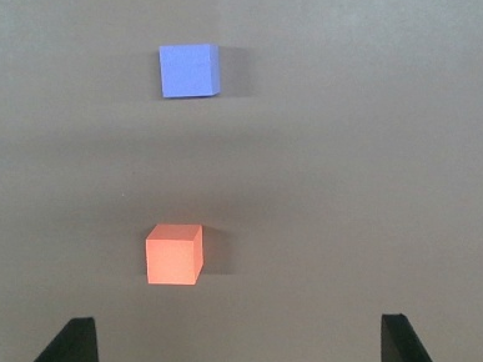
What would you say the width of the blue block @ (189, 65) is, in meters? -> About 0.067 m
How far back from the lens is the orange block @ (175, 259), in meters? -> About 0.617 m
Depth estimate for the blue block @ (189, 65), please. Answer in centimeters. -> About 56.6 cm
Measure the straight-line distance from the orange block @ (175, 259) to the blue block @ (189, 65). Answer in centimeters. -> About 24.5 cm
